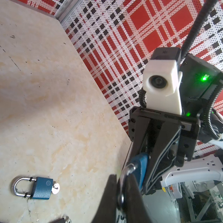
The blue padlock at 41,188 — left of the gripper or not? Yes or no? yes
How far does the TCP still need to travel forward to reach the level of the blue padlock at 41,188 in cm? Reply in plain English. Moving straight along its axis, the tool tip reaches the level of the blue padlock at 41,188 after 10.5 centimetres.
From the camera's perspective on the wrist, up or down to point at the blue padlock at 41,188? Reply in plain English. In the gripper's camera frame, the direction toward the blue padlock at 41,188 is down.
